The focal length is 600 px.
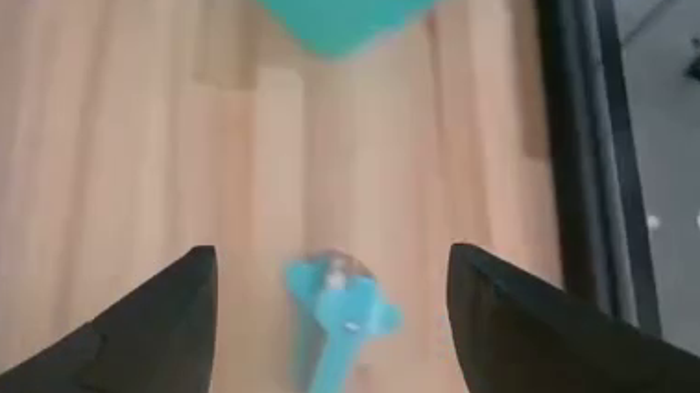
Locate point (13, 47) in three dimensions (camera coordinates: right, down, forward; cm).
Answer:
(-12.7, -5.7, 21.0)

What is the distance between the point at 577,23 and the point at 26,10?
26.2cm

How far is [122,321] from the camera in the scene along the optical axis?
0.07m

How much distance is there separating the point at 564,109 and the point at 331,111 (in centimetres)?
12.3

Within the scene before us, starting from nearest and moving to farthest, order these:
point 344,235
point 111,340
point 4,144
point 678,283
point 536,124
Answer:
point 111,340
point 4,144
point 344,235
point 536,124
point 678,283

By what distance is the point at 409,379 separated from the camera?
0.26 m

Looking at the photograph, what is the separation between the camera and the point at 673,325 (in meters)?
1.47

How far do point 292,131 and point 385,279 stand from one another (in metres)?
0.07

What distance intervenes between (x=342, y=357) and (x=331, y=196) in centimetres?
7.0

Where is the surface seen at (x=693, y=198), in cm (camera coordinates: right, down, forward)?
(85.6, 0.2, 160.1)

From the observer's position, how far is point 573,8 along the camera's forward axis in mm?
318

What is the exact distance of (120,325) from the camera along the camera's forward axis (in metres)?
0.07

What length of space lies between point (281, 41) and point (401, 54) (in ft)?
0.20

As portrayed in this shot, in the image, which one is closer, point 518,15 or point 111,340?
point 111,340

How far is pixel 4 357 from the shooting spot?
191mm

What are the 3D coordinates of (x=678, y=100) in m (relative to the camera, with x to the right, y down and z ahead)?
(0.863, -0.257, 1.668)

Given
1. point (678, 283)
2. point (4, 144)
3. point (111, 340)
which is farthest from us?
point (678, 283)

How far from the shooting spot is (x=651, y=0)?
1.74 meters

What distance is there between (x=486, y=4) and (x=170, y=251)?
0.683 feet

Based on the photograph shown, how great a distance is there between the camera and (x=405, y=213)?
0.27 metres

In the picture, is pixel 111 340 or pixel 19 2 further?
pixel 19 2

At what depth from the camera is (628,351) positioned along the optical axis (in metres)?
0.07

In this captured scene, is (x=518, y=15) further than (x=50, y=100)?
Yes
